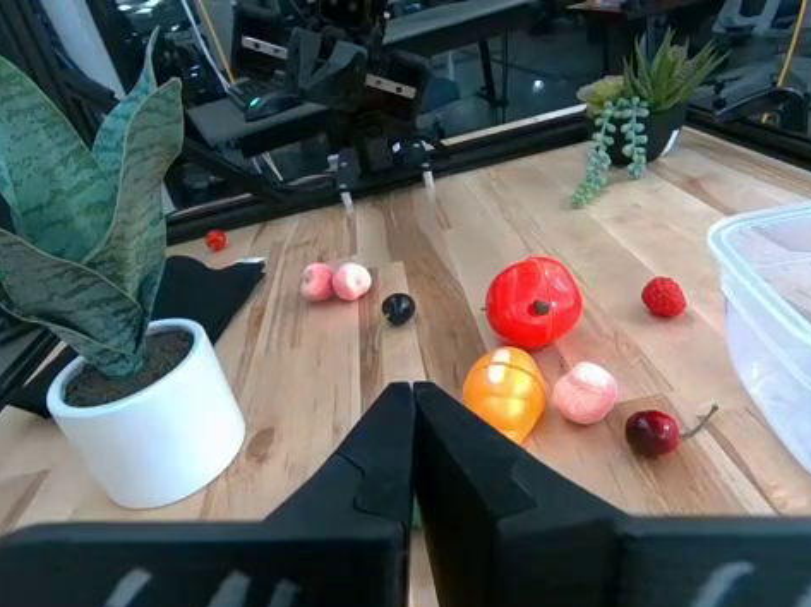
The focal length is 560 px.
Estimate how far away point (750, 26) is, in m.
3.175
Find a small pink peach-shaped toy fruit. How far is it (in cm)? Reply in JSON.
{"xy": [350, 276], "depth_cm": 48.0}
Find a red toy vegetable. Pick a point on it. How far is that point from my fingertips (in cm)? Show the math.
Where the fingertips would meet: at (418, 404), depth: about 10.9 cm
Red toy vegetable: at (534, 297), depth: about 34.6 cm
Ahead = object depth - fingertip depth = 34.6 - 10.9 = 23.7 cm
Right of the fingertips: about 9.5 cm
Down from the fingertips: about -2.6 cm
Total distance = sqrt(ahead^2 + right^2 + down^2) = sqrt(23.7^2 + 9.5^2 + (-2.6)^2) = 25.7 cm
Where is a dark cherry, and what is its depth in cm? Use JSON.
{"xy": [396, 307], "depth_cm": 42.9}
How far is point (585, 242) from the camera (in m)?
0.479
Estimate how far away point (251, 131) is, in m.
1.103
